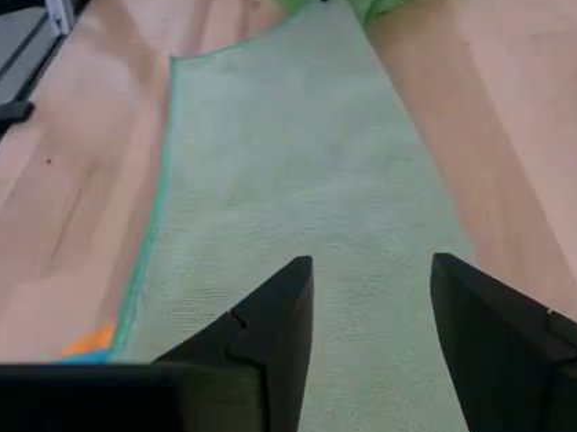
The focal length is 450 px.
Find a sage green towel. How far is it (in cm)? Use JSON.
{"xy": [300, 175], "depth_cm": 29.6}
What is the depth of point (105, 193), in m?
0.327
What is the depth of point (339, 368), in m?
0.209
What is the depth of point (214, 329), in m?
0.068
